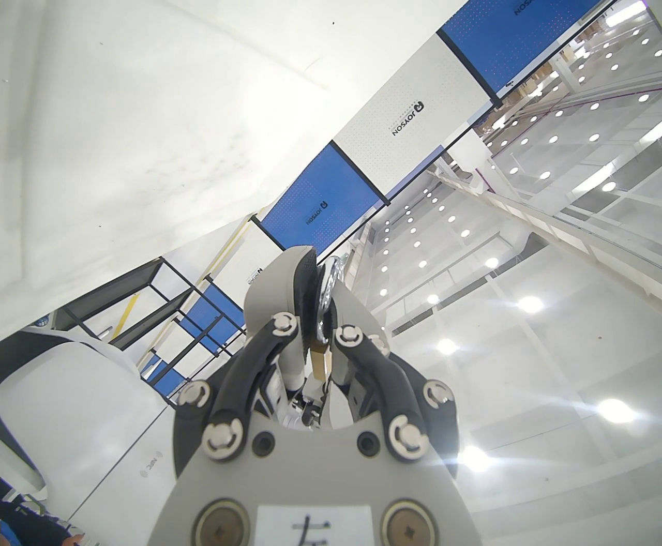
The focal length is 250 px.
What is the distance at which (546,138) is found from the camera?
32.637 ft

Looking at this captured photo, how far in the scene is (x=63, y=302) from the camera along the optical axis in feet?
0.760

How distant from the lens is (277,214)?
3.559m

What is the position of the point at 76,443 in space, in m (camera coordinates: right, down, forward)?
(-0.350, 0.242, 0.317)

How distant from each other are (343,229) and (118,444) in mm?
3214

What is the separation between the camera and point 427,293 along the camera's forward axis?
10205 millimetres

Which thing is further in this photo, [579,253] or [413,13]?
[579,253]

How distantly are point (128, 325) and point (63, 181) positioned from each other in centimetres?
357.4

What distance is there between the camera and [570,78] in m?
9.141

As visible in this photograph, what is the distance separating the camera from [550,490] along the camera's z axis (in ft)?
17.539

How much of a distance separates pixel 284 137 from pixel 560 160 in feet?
44.349

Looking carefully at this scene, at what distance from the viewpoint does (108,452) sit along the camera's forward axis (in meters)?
0.339

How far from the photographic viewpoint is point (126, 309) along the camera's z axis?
248.7 centimetres

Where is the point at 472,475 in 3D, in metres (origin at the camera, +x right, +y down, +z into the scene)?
(4.189, 5.609, 6.454)

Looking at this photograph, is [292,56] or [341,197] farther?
[341,197]

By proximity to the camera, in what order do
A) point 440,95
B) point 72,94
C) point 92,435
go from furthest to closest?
point 440,95
point 92,435
point 72,94

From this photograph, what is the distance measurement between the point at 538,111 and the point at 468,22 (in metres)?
13.385

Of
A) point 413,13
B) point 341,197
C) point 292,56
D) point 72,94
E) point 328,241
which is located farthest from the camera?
point 328,241

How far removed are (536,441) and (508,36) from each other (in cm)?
870.5

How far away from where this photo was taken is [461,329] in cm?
886.4

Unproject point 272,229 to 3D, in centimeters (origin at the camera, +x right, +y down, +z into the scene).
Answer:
(-74.1, -65.4, 368.7)

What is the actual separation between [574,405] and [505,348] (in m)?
2.208

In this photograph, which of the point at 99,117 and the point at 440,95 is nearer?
the point at 99,117
